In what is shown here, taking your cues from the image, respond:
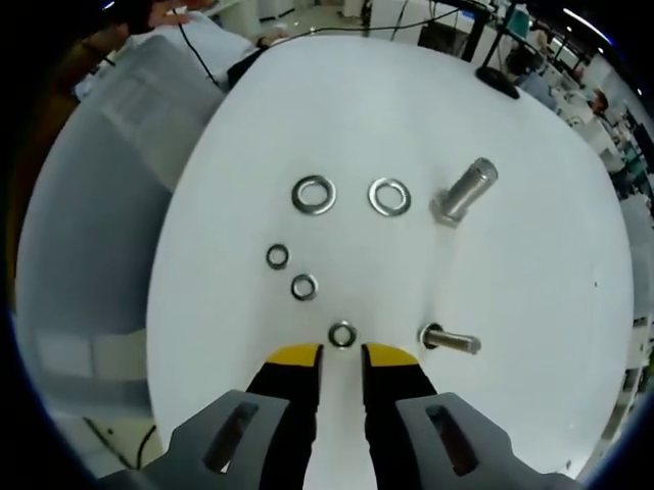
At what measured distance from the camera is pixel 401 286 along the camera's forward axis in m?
0.147

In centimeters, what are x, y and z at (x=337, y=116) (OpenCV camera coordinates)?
(0.4, -13.7, 19.4)

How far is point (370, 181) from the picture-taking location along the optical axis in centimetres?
17.1

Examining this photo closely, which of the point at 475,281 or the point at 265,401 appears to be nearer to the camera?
the point at 265,401

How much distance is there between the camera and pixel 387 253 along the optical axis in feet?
0.505

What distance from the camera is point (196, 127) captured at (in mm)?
214

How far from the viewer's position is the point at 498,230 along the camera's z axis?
15.9 cm

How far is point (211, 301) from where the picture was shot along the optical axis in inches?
5.72

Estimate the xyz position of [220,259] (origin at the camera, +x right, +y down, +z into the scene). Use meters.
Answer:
(-0.089, 0.008, 0.154)

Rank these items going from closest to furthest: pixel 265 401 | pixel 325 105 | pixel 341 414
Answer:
1. pixel 265 401
2. pixel 341 414
3. pixel 325 105

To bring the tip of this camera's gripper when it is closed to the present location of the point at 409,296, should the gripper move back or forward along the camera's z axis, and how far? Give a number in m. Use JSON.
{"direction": "forward", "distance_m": 0.020}

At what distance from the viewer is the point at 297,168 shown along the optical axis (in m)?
0.175

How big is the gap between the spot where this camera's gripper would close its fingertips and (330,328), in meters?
0.018

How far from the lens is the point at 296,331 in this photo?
140mm

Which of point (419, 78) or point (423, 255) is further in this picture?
point (419, 78)

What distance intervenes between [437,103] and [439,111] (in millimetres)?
19

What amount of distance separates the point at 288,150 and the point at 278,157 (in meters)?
0.012

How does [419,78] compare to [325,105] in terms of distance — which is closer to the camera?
[325,105]

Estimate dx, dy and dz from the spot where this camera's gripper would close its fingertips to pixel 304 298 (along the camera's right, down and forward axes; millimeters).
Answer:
(-24, -28, 20)

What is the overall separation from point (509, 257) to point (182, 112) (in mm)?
409

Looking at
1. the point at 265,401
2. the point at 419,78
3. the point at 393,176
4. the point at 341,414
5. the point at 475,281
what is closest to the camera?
the point at 265,401

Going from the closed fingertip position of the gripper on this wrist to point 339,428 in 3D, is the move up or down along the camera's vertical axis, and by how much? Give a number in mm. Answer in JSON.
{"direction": "down", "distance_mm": 69}

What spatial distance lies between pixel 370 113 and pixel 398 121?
0.030 m

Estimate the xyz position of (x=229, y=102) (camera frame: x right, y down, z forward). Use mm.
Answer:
(-136, -193, 212)

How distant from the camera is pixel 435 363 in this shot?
13.1cm

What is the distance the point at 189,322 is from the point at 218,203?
4.09 inches
